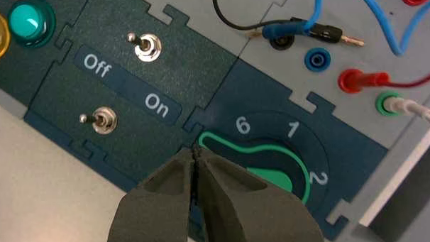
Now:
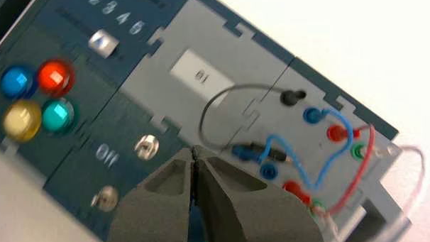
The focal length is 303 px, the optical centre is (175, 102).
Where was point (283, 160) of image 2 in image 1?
[337, 42]
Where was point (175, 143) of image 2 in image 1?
[184, 37]
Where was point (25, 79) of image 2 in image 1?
out of view
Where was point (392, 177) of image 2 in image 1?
out of view
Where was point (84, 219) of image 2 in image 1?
[79, 150]
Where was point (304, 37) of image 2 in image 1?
out of view
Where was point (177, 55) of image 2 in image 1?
out of view
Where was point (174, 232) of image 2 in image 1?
on the gripper
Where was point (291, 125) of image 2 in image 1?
out of view
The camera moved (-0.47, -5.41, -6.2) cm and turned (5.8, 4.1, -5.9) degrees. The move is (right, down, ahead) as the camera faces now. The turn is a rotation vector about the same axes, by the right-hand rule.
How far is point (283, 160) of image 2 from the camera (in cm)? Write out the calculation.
Match in image 1: (337, 42)
Lens distortion: small
With the camera's turn undone = (337, 42) rotated by (-5.8, -4.1, 5.9) degrees = (312, 90)
Shift in y = 90 - 160 = -70 px
Pixels from centre = 90 - 102 = -12 px
Depth = (focal length * move down - pixels from centre * move ahead) / shift = (303 * (-5.41) - (-12) * (-6.2)) / (-70) = (-1639.23 - 74.4) / (-70) = -1713.63 / (-70) = 24.5 cm
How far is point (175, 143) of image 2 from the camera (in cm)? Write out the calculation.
Match in image 1: (184, 37)
Lens distortion: small
With the camera's turn undone = (184, 37) rotated by (-5.8, -4.1, 5.9) degrees = (167, 69)
Shift in y = 69 - 143 = -74 px
Pixels from centre = 69 - 102 = -33 px
Depth = (focal length * move down - pixels from centre * move ahead) / shift = (303 * (-5.41) - (-33) * (-6.2)) / (-74) = (-1639.23 - 204.6) / (-74) = -1843.83 / (-74) = 24.9 cm
